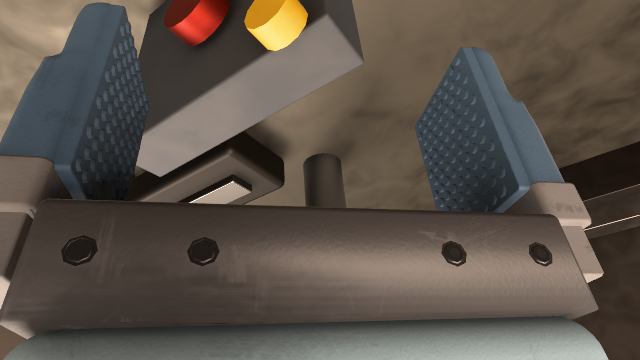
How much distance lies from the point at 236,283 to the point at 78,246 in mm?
24

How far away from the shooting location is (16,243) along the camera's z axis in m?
0.065

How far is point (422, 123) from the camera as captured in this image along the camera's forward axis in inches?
5.69

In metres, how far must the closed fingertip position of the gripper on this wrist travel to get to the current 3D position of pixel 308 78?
0.106

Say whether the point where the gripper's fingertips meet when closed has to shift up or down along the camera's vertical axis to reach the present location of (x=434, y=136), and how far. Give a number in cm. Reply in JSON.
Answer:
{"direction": "down", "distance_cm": 1.8}

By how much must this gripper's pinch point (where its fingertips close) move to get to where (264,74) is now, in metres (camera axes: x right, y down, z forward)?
(-0.024, -0.027, 0.098)

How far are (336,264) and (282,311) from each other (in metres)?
0.012

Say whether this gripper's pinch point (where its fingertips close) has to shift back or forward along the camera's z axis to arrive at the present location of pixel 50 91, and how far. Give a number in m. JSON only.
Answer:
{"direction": "back", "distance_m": 0.045}

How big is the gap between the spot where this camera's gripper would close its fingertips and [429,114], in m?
0.048

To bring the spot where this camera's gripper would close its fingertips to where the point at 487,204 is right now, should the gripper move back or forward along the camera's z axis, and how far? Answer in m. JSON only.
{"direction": "back", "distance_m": 0.023}

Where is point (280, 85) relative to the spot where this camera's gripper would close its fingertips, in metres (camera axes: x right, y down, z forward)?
(-0.016, -0.023, 0.106)

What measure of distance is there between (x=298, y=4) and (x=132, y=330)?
0.570 ft

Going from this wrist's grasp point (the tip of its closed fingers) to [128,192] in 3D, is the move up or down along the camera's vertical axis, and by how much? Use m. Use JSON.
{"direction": "down", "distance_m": 0.036}

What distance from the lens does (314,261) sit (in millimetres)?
65

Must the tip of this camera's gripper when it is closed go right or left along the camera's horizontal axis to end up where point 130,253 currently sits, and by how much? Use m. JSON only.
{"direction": "left", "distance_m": 0.022}

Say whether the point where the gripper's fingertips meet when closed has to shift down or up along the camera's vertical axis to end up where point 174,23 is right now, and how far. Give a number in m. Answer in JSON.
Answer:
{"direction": "up", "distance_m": 0.067}

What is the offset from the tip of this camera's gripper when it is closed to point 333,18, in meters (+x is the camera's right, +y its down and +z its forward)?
(0.014, -0.050, 0.075)

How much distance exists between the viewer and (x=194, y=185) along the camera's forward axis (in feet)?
1.679

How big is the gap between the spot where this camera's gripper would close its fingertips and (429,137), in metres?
0.050

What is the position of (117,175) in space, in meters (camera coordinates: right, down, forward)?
(-0.052, -0.001, 0.102)
